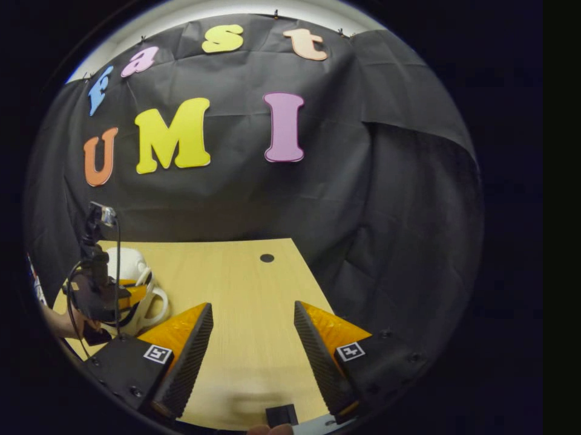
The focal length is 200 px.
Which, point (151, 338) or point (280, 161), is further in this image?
point (280, 161)

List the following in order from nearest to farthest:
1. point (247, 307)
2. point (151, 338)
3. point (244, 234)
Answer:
point (151, 338), point (247, 307), point (244, 234)

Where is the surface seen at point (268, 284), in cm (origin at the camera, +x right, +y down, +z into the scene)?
(-6.7, 25.1, 61.6)

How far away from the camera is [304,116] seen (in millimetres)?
706

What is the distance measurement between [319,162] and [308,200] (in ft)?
0.642

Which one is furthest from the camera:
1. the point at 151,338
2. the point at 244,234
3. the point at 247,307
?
the point at 244,234

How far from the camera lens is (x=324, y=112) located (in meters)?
0.716

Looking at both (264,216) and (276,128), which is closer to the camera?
(276,128)

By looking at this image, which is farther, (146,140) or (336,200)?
(336,200)

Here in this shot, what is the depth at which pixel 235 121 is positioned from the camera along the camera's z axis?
65.1 centimetres

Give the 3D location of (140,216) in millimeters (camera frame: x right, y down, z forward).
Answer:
(-655, -22, 696)

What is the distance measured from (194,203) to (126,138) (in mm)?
463

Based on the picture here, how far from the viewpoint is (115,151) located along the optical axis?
0.545m

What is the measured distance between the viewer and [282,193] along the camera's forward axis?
32.20 inches

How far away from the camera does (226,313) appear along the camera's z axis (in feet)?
1.548

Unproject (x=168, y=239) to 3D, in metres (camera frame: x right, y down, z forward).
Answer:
(-0.555, 0.106, 0.780)

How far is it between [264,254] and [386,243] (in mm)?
550

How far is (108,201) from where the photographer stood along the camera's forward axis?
0.593 meters

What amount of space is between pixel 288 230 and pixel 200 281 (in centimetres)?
46.8

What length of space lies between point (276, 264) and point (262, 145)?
0.519 metres

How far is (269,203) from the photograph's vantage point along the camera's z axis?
821mm

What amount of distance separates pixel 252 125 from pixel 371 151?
533 millimetres

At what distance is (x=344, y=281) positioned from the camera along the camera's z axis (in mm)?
1045
